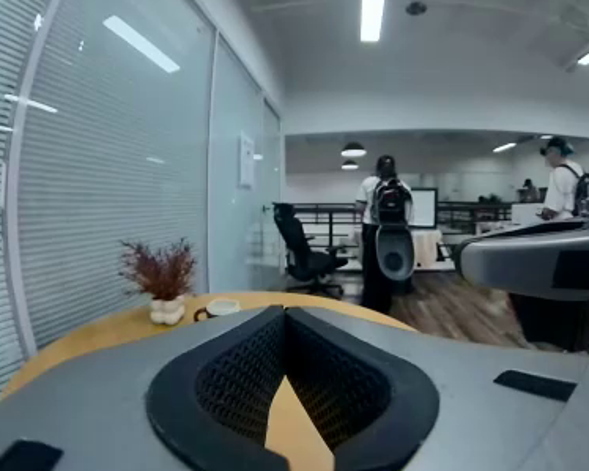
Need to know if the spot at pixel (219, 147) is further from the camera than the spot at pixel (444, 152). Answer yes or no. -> no
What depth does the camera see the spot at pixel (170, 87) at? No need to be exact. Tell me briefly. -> The spot at pixel (170, 87) has a depth from the camera of 0.9 m.
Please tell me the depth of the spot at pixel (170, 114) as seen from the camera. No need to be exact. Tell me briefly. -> The distance between the lens and the spot at pixel (170, 114) is 1.0 m.
